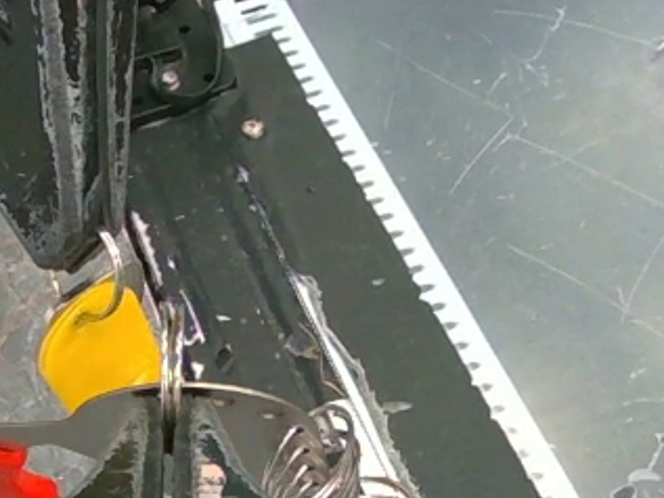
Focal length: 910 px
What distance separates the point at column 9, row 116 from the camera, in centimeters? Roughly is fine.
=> 14 centimeters
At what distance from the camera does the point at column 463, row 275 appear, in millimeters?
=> 437 millimeters
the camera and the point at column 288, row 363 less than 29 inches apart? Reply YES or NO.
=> YES
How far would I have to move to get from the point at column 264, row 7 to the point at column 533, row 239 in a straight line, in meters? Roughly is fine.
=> 0.21 meters
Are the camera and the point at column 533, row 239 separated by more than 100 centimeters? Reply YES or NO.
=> NO
